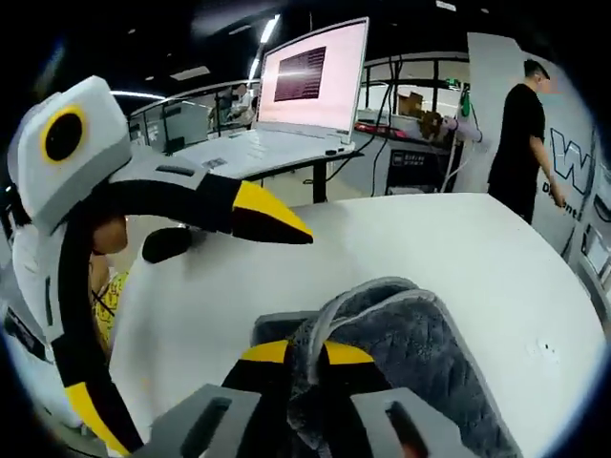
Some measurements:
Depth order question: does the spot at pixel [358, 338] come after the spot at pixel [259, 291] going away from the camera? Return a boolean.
False
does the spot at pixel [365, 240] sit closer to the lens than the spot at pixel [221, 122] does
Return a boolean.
True
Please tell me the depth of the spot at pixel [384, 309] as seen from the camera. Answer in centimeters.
13.2 centimetres.
